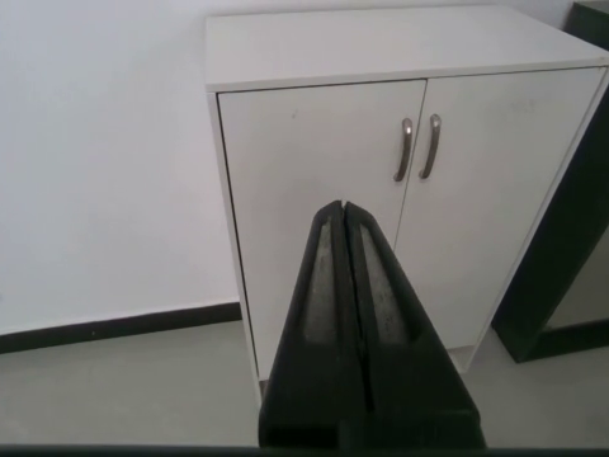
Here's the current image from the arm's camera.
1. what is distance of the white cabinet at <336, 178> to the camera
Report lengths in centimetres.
58
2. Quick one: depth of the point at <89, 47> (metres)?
0.70
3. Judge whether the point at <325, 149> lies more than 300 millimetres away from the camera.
Yes.
